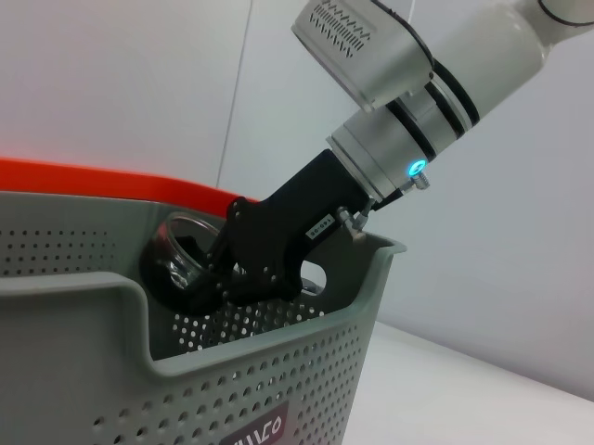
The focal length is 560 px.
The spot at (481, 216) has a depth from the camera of 34 inches.
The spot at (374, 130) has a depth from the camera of 14 inches.
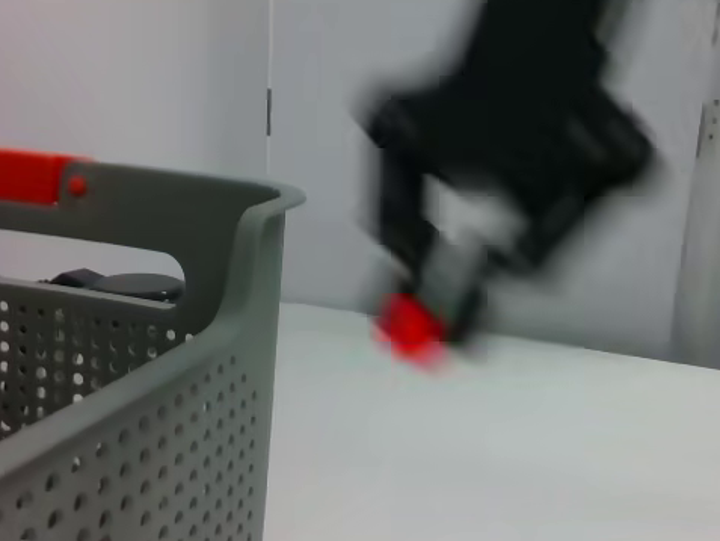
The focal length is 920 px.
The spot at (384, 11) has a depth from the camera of 33 inches.
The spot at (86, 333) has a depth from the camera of 17 inches.
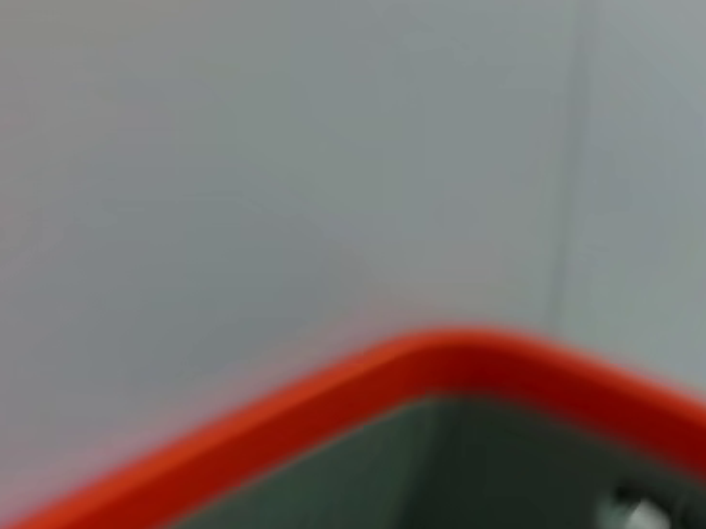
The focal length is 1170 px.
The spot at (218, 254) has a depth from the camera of 14 inches.
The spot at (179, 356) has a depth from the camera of 14 inches.
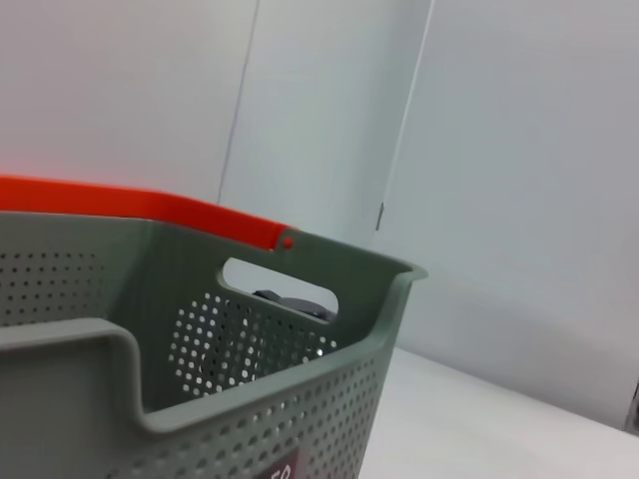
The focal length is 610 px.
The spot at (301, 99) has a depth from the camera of 27 inches.
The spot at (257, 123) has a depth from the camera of 24 inches.
